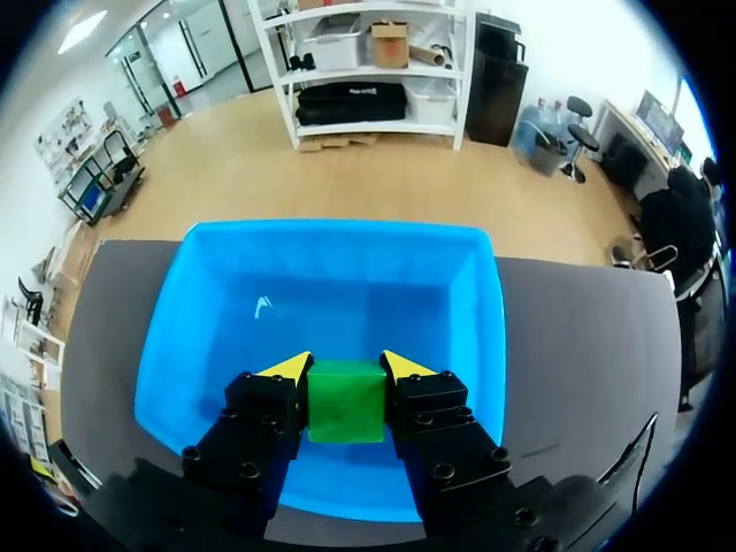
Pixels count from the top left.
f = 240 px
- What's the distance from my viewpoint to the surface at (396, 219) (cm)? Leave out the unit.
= 114.2
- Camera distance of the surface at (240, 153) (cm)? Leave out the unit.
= 162.7
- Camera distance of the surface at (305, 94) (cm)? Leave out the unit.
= 129.8
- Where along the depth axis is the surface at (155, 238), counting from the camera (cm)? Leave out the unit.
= 132.2
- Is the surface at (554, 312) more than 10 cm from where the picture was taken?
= Yes.
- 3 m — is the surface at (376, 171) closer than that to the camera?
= Yes.
